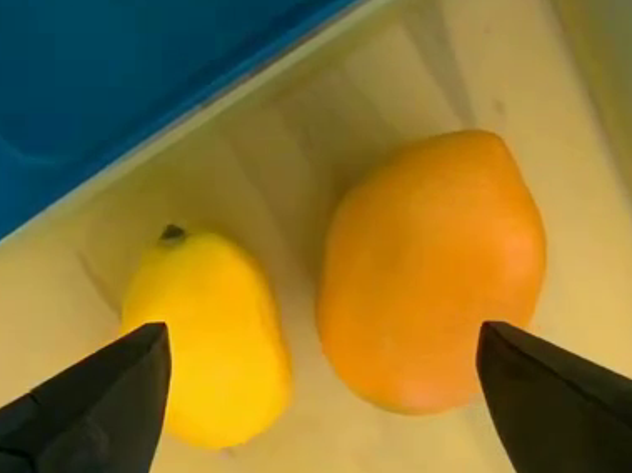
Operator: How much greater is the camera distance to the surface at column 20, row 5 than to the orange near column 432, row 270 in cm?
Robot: About 2.6cm
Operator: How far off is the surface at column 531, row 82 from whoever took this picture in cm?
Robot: About 17.7cm
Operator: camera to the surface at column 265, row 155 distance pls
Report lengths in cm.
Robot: About 17.2cm
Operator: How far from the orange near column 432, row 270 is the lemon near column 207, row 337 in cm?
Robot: About 5.9cm
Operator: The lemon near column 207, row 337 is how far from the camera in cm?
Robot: About 13.7cm
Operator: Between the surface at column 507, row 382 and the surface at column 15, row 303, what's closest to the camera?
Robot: The surface at column 507, row 382
